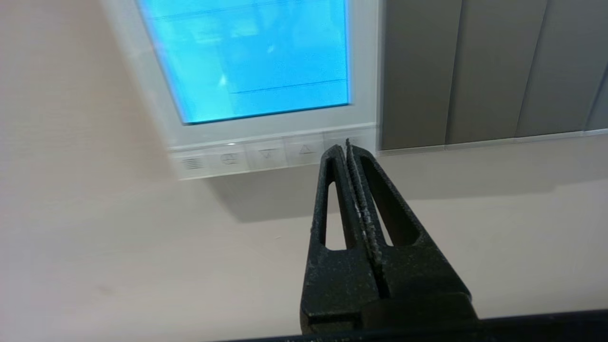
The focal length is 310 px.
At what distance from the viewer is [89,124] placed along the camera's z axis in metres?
0.13

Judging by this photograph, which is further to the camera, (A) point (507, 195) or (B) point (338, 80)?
(A) point (507, 195)

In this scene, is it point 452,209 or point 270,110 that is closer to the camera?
point 270,110

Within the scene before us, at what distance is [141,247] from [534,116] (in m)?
0.20

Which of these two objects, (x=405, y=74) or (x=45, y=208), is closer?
(x=405, y=74)

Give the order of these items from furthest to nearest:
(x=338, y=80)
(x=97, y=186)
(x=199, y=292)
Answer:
(x=199, y=292)
(x=97, y=186)
(x=338, y=80)

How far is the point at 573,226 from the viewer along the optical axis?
0.18 m

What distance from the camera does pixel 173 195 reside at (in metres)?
0.16

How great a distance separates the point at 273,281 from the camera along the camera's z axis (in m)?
0.20

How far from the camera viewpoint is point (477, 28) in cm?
10.4

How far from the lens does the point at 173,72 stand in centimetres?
10.6

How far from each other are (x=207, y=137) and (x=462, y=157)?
0.395 feet

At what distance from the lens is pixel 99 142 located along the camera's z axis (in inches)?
5.48

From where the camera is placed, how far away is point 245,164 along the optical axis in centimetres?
12.7

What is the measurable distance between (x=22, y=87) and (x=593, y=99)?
0.23m

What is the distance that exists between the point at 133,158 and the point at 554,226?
0.769 feet

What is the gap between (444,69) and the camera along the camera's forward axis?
4.39 inches

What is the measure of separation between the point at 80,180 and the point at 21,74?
0.05 metres

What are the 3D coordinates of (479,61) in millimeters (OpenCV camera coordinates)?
(63, -40, 110)

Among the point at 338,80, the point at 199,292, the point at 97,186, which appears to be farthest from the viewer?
the point at 199,292

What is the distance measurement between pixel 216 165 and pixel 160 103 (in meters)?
0.03

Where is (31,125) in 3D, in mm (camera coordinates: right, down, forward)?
(-121, -21, 134)

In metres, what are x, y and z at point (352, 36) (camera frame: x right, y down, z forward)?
(0.016, -0.045, 0.102)
